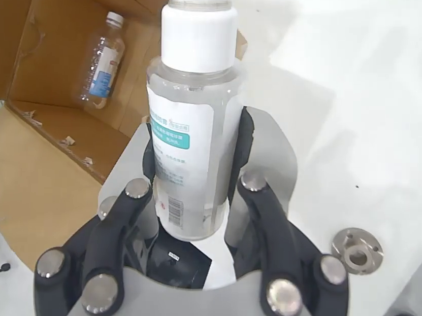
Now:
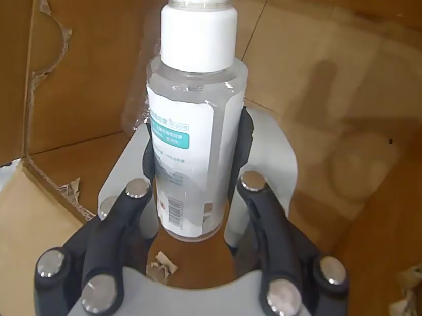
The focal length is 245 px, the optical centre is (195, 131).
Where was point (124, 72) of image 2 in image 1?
[75, 65]
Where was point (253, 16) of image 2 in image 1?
[147, 33]
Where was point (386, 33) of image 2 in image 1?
hidden
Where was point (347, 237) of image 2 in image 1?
hidden
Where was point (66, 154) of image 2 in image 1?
[32, 104]
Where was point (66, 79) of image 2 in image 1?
[38, 61]
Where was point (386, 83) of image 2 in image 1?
hidden
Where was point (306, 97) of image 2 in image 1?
hidden
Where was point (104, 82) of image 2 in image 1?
[62, 68]
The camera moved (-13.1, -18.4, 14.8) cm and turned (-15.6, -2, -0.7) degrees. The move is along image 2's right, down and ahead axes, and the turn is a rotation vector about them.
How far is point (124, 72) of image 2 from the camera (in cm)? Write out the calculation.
Match in image 1: (75, 65)
Lens distortion: small
Corrected for the turn = (75, 65) rotated by (15.6, 2, 0.7) degrees = (73, -14)
Disparity in y = -14 - 72 = -86 px
Pixels from centre = -14 - 131 = -145 px
Depth = (focal length · move down - pixels from centre · move ahead) / disparity = (245 · (-18.4) - (-145) · 14.8) / (-86) = (-4508 - (-2146)) / (-86) = -2362 / (-86) = 27.5 cm
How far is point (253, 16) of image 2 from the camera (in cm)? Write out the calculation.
Match in image 1: (147, 33)
Lens distortion: small
Corrected for the turn = (147, 33) rotated by (15.6, 2, 0.7) degrees = (150, -56)
Disparity in x = 150 - 253 = -103 px
Pixels from centre = 150 - 195 = -45 px
Depth = (focal length · move right - pixels from centre · move ahead) / disparity = (245 · (-13.1) - (-45) · 14.8) / (-103) = (-3209.5 - (-666)) / (-103) = -2543.5 / (-103) = 24.7 cm
